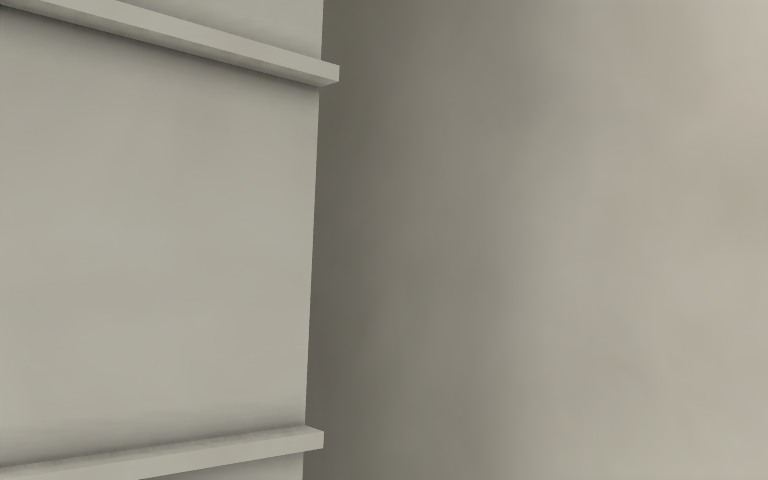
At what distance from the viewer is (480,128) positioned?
4.632 feet

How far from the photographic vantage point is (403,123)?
158.5 centimetres

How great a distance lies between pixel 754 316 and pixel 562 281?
1.070 feet

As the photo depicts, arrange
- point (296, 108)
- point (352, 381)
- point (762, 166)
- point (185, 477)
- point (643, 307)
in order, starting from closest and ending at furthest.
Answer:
point (185, 477)
point (296, 108)
point (762, 166)
point (643, 307)
point (352, 381)

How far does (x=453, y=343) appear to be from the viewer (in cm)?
143.0

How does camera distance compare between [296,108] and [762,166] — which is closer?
[296,108]

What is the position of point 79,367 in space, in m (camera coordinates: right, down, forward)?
(-0.303, 0.127, 0.692)

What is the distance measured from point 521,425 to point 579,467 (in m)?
0.133

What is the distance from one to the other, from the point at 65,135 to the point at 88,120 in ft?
0.092

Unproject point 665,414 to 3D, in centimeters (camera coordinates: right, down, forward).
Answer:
(44.1, 27.4, 109.0)

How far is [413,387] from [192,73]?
3.058ft

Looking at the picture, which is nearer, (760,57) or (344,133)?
(760,57)

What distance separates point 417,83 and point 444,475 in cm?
84.6

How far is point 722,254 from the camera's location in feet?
3.413

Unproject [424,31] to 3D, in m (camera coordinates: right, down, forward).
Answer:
(0.090, -0.466, 1.553)

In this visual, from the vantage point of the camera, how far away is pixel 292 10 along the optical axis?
867 millimetres

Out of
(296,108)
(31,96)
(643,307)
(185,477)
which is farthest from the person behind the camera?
(643,307)

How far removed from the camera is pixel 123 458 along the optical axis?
0.690 m

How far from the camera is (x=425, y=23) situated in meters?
1.552

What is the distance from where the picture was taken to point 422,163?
153.1cm

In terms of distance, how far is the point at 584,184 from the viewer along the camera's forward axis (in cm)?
122.4

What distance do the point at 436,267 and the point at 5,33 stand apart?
3.227 ft

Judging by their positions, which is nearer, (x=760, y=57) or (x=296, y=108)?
(x=296, y=108)
